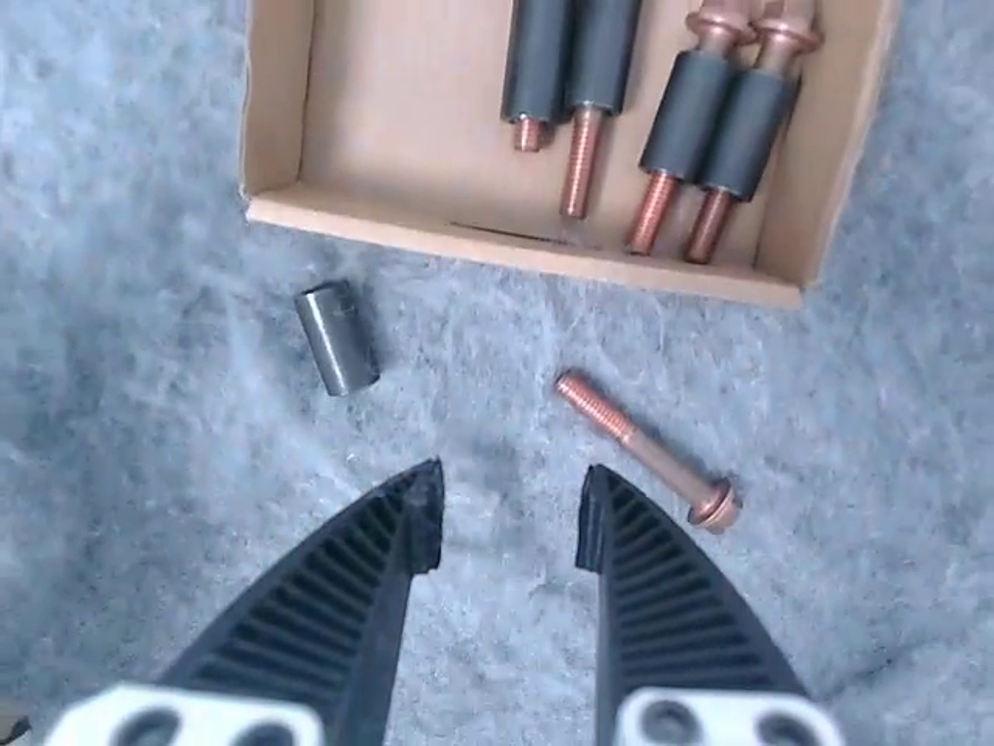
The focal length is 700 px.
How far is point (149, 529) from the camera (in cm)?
26.1
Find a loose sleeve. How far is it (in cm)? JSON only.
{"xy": [339, 338], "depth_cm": 23.0}
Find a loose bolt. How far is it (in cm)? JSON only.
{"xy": [646, 451], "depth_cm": 24.2}
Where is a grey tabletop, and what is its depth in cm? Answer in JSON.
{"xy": [140, 465], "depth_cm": 25.6}
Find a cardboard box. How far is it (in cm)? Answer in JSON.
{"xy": [274, 111], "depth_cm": 21.5}
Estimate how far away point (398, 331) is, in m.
0.242
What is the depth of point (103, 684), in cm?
27.4
